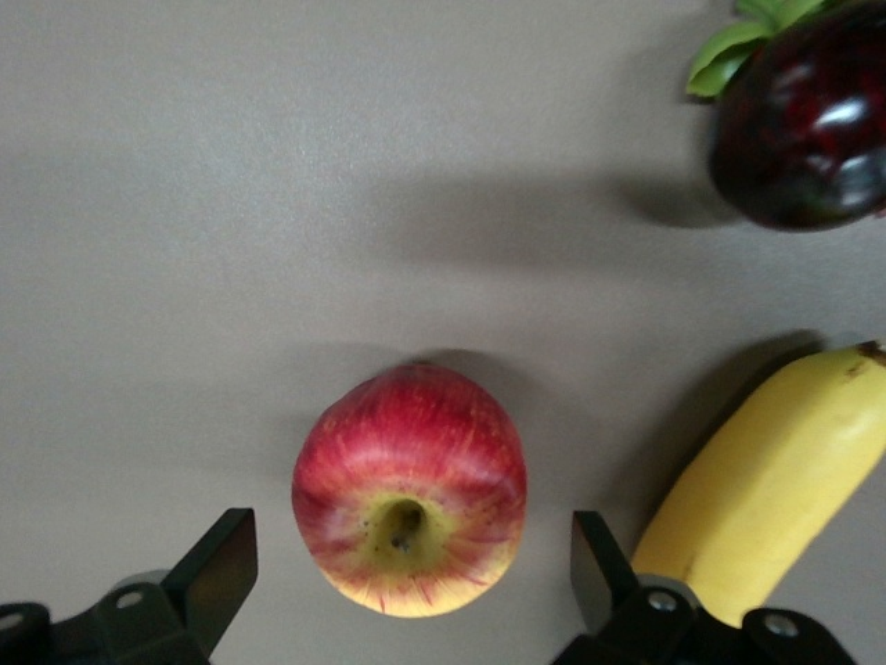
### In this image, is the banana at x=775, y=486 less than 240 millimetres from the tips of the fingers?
Yes.

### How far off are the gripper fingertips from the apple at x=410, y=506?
About 15 millimetres.

